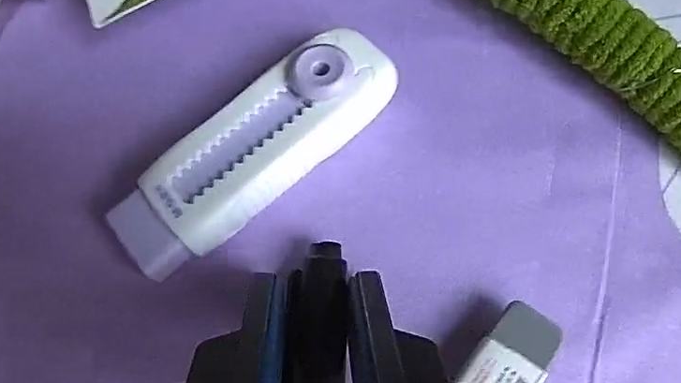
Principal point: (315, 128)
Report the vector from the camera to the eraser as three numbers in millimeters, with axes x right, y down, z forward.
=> 39, 46, 108
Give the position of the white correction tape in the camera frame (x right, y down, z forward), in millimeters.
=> -13, 4, 130
